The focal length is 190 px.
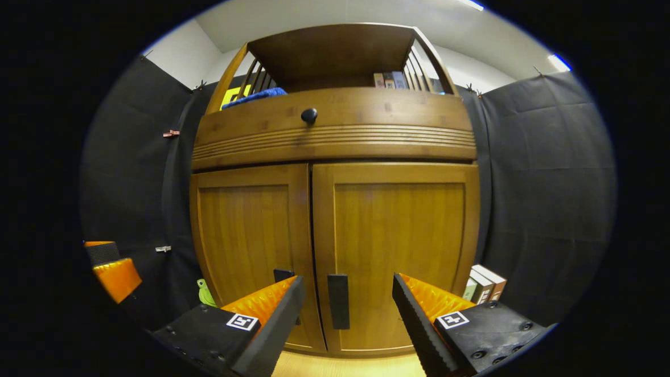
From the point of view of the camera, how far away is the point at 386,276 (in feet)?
0.821

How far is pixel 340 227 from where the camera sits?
26.2 cm

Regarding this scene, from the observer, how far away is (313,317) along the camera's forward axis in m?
0.257

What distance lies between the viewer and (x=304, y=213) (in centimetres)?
26.9

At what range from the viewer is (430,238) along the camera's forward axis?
0.802 feet

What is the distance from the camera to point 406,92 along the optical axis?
266 mm

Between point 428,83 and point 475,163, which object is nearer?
point 475,163

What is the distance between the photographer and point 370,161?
0.878 feet

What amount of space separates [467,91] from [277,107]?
1325 millimetres

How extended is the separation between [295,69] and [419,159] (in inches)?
29.48

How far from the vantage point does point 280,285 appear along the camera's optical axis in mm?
121

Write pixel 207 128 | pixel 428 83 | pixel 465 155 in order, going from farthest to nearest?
pixel 428 83 → pixel 207 128 → pixel 465 155

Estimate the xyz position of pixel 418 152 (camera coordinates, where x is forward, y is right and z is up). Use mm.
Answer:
(255, 126, 63)

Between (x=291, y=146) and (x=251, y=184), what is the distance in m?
0.099

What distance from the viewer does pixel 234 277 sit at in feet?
0.939

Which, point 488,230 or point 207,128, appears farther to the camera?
point 488,230

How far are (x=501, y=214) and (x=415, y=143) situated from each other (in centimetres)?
91.5

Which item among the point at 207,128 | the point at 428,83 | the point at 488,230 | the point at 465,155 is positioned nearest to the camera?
the point at 465,155

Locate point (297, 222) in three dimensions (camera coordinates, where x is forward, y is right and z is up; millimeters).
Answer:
(270, -58, -58)

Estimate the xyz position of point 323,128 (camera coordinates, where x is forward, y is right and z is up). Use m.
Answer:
(0.278, -0.019, 0.108)

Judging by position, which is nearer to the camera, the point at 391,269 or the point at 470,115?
the point at 391,269

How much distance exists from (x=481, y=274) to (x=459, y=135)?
43.1 cm

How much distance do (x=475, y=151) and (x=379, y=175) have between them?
184mm
